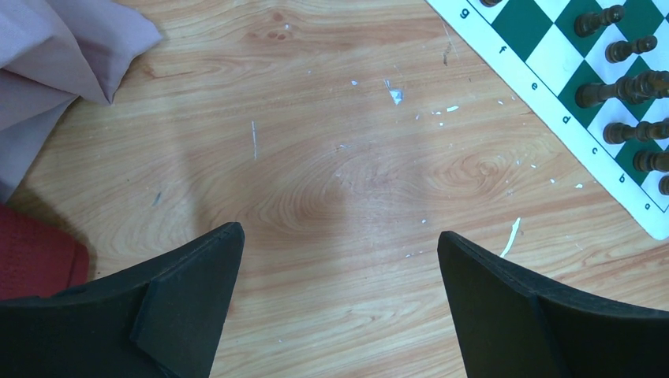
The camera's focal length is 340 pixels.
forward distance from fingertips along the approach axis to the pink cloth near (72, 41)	4 cm.
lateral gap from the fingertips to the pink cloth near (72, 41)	Left by 10 cm.
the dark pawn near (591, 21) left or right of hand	Right.
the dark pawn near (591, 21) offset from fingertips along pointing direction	17 cm.
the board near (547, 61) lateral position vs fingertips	Right by 15 cm.
